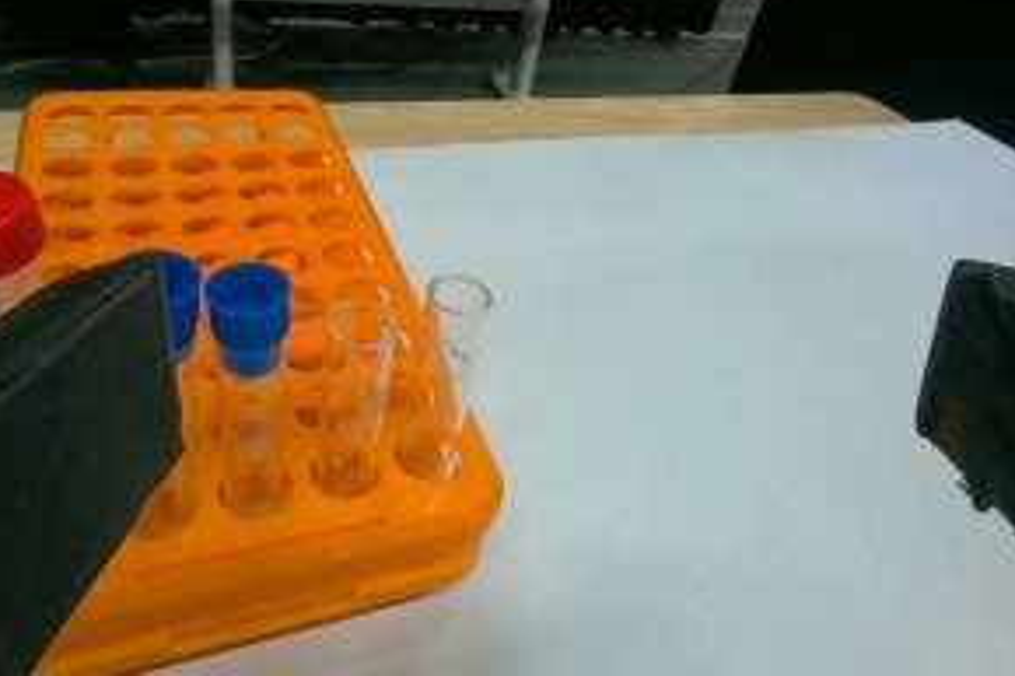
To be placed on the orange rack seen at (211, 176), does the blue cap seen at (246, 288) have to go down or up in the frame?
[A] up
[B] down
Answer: A
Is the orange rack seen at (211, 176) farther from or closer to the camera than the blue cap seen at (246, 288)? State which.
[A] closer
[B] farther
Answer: B
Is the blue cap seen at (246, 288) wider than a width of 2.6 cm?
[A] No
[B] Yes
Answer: A
